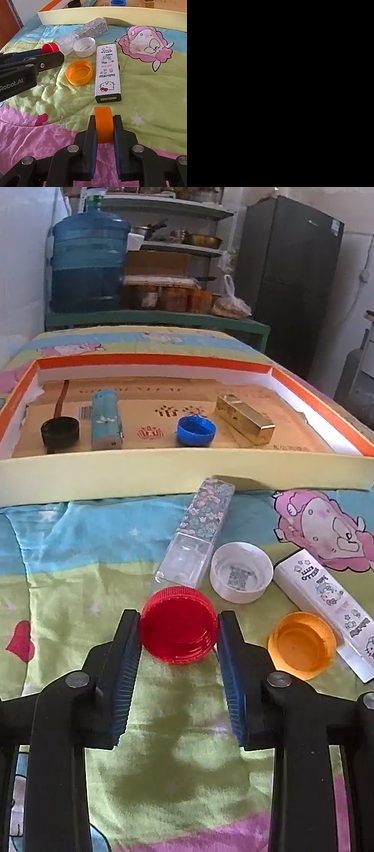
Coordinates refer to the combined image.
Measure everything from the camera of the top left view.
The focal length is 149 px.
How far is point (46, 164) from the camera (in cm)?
6.3
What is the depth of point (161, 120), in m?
0.12
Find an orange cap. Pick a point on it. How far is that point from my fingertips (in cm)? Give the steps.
Where the fingertips would meet: pixel (107, 122), depth ≈ 12.9 cm
Orange cap: pixel (104, 125), depth ≈ 9.8 cm
Forward = object depth - fingertip depth = 9.8 - 12.9 = -3.1 cm
Right of the fingertips ≈ -0.2 cm
Down from the fingertips ≈ -0.7 cm
Straight-line distance = √(forward² + right² + down²) = √((-3.1)² + (-0.2)² + (-0.7)²) = 3.2 cm
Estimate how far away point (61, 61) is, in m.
0.18
